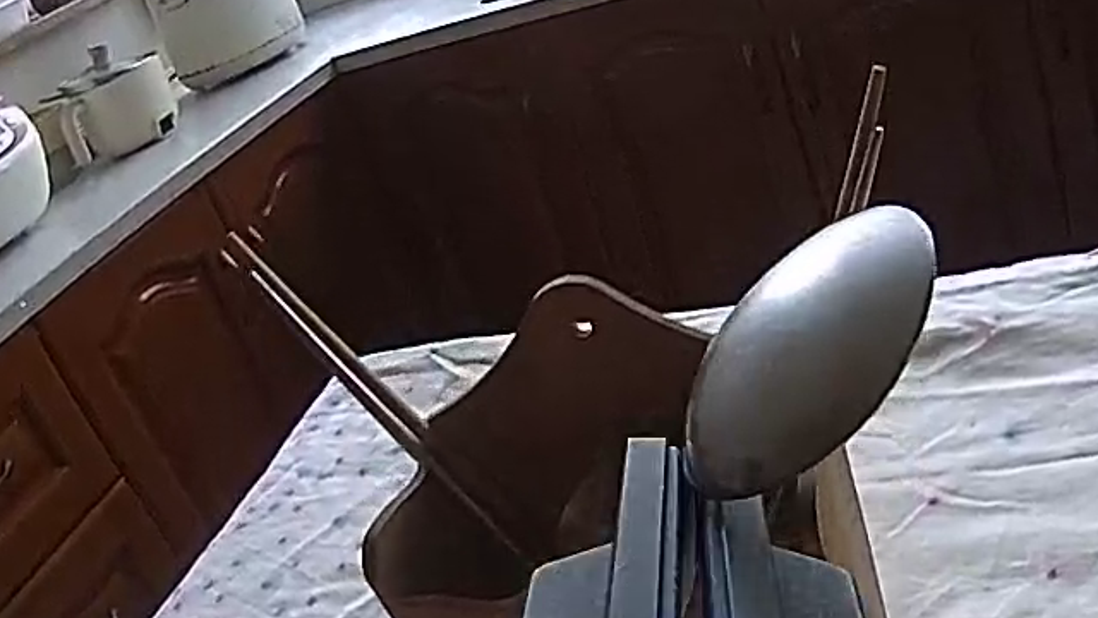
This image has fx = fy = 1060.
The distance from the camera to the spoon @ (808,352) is 11 centimetres.
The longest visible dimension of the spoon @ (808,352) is 4 centimetres.
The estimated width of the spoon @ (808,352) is 2 centimetres.
